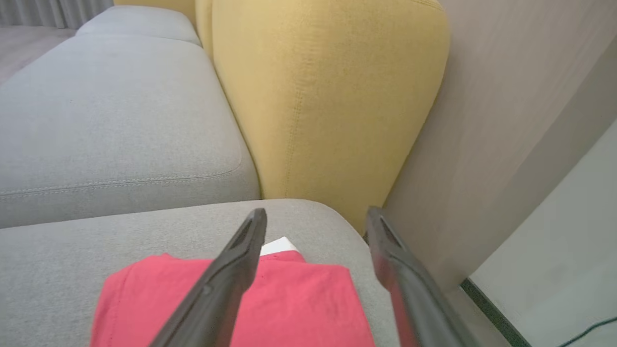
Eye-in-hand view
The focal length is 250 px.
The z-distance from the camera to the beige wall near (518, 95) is 0.37 m.
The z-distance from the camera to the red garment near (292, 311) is 0.20 m.
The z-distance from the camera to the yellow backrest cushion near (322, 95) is 0.38 m.
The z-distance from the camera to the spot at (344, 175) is 0.49 m.
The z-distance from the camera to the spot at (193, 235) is 0.29 m.
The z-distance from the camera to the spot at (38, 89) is 0.54 m.
